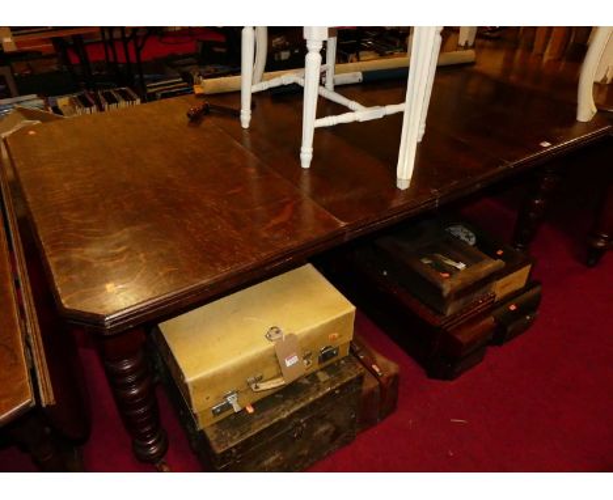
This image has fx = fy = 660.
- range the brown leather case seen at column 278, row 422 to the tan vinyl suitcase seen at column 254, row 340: 22 centimeters
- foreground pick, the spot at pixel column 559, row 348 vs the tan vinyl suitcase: the tan vinyl suitcase
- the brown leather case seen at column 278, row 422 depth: 165 centimeters
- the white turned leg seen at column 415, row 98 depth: 167 centimeters
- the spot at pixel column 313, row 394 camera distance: 170 centimeters
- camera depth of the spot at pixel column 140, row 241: 152 centimeters
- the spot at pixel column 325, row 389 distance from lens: 171 centimeters
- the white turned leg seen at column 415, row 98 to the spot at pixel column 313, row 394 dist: 80 centimeters
